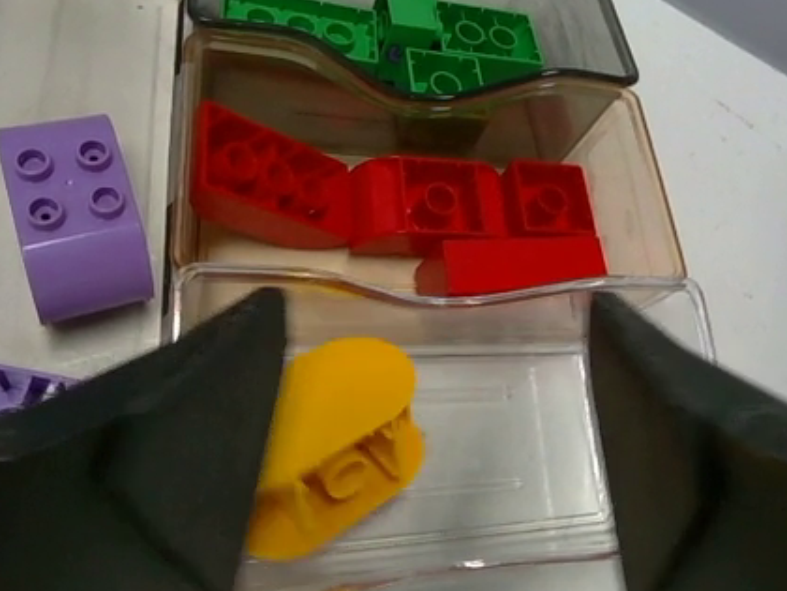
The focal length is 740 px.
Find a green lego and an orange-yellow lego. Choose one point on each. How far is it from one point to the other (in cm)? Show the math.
Green lego: pixel (347, 29), depth ~ 30.8 cm
Orange-yellow lego: pixel (347, 443), depth ~ 20.4 cm
Gap in the image plane ~ 14.3 cm
Depth gap = 30.8 - 20.4 = 10.4 cm
Distance = sqrt(gap in the image plane**2 + depth gap**2) = sqrt(14.3**2 + 10.4**2) = 17.7 cm
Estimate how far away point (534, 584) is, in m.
0.246
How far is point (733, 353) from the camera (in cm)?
32.1
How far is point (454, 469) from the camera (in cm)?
25.4
